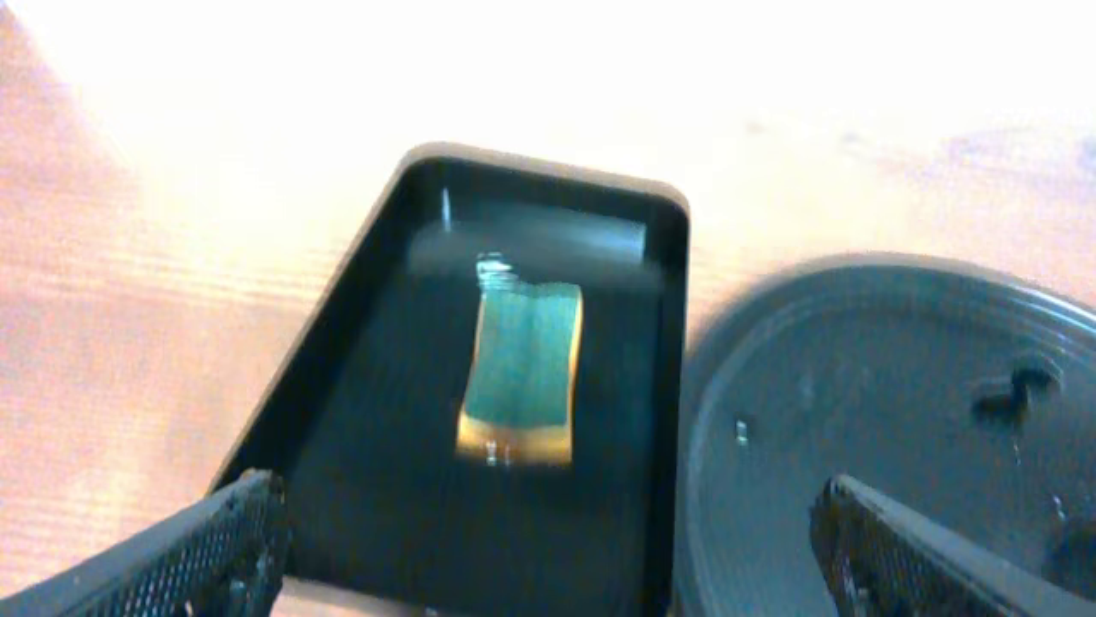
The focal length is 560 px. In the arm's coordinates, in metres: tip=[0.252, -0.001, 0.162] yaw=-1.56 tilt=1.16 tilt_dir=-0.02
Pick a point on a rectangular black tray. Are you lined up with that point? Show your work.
Rectangular black tray: pixel (442, 532)
Going straight down, the gripper lands: below the image
Offset right in the image ~ -0.034 m
Offset up in the image ~ 0.051 m
Image right, in the arm's axes = (cos(yaw), sin(yaw)) = (cos(-1.56), sin(-1.56)) = (0.011, -1.000)
Image up, in the arm's axes = (-sin(yaw), cos(yaw)) = (1.000, 0.011)
Move = offset right * image right + offset up * image up = -0.034 * (0.011, -1.000) + 0.051 * (1.000, 0.011) = (0.051, 0.035) m
New position = tip + move = (0.252, -0.001) + (0.051, 0.035) = (0.303, 0.034) m
Length of the move = sqrt(0.051**2 + 0.035**2) = 0.062 m
Lined up (within 0.02 m)? 0.062 >= 0.02, so no
